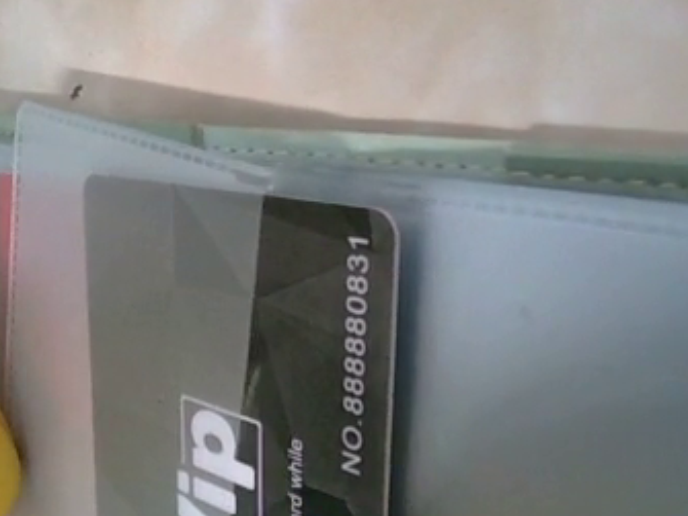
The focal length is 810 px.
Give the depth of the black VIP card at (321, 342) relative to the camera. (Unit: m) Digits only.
0.091

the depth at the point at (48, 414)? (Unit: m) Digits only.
0.128

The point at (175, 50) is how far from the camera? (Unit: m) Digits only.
0.116

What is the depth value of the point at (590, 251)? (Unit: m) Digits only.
0.076

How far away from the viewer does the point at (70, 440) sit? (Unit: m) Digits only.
0.125

